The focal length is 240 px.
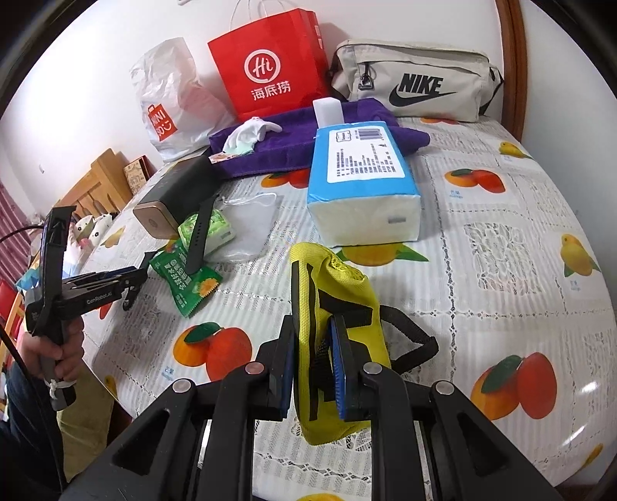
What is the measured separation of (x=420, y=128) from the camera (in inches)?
13.80

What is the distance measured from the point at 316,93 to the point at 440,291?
46.5cm

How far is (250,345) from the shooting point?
173 millimetres

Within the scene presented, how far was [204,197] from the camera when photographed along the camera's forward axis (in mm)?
318

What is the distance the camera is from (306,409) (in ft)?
0.285

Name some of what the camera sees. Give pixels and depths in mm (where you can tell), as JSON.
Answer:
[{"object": "clear bag", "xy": [250, 227]}, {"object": "blue tissue pack", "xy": [363, 184], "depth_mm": 173}, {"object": "Nike pouch", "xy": [416, 84], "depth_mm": 330}, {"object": "purple towel", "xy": [308, 142]}]

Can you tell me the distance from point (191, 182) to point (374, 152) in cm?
24.3

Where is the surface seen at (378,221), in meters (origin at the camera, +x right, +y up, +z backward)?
(0.053, 0.033, -0.185)

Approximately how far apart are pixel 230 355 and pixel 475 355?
0.183 meters

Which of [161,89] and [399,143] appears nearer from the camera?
[399,143]

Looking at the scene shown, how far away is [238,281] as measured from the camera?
0.214 metres

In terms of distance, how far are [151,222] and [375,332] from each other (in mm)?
314

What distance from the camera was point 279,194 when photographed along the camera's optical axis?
11.45 inches

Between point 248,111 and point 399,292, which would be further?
point 248,111

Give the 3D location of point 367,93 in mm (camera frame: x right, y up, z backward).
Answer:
(108, 339, -378)

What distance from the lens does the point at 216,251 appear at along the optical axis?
0.242m

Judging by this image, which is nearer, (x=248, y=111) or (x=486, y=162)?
(x=486, y=162)

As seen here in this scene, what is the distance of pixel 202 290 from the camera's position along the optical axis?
0.689ft
